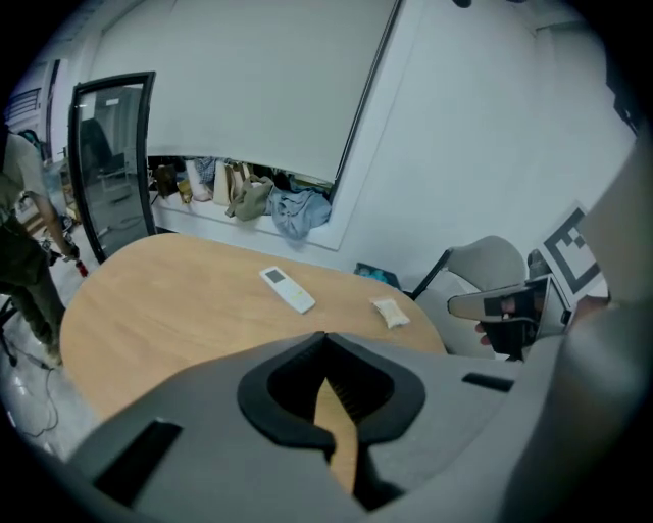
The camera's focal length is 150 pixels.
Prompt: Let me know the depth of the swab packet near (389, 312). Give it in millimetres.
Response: I'd say 370 mm.

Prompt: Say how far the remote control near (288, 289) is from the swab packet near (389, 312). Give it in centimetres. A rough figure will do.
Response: My estimate is 26 cm.

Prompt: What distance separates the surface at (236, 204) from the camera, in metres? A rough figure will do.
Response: Around 0.69 m.

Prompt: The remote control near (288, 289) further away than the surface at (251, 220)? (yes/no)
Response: No

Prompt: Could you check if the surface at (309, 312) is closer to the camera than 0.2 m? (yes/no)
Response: No

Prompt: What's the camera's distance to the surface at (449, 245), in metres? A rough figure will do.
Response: Its depth is about 0.88 m.

